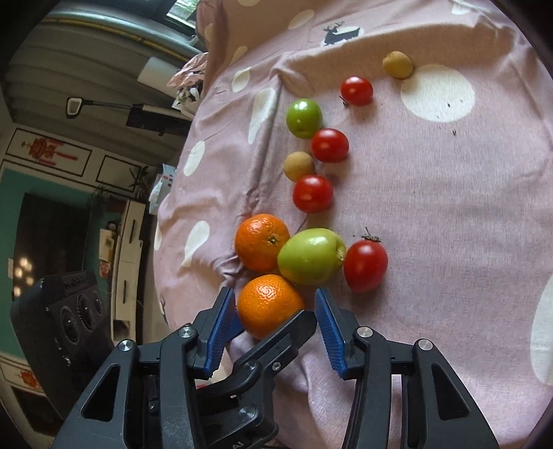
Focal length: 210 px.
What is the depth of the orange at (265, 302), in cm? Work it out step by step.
Real span ~ 3.9 cm
Edge pixels: (240, 321), (290, 284)
Apparent span = sqrt((290 - 240)**2 + (321 - 284)**2) = 62 px
Distance = focal length * real span / apparent span = 210 * 3.9 / 62 = 13.2 cm
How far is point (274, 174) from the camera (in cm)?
18.7
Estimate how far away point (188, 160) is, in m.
0.371
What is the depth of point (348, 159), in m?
0.151
